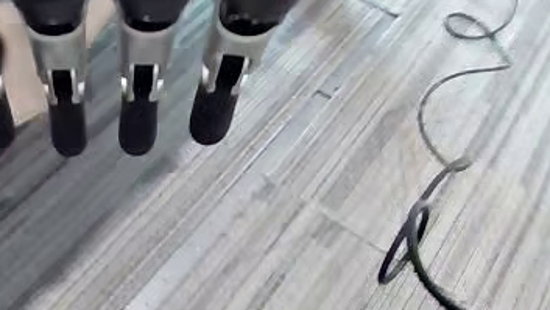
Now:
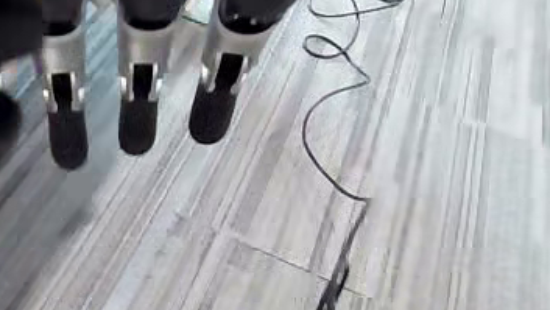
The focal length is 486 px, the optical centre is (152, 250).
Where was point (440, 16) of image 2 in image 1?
on the gripper
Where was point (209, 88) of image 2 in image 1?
on the gripper
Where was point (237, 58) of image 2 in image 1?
on the gripper
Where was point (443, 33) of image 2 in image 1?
on the gripper
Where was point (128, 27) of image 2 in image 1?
on the gripper
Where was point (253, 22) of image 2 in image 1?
on the gripper
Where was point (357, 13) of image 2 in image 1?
on the gripper
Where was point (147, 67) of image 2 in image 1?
on the gripper
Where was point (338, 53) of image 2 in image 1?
on the gripper
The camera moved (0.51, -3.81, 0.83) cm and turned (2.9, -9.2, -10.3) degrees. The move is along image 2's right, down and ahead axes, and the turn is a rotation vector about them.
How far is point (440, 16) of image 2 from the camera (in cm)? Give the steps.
Match in image 1: it moves with the camera, so can't triangulate
Estimated depth ≈ 5.5 cm
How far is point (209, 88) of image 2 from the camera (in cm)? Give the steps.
Match in image 1: it moves with the camera, so can't triangulate
Estimated depth ≈ 17.9 cm
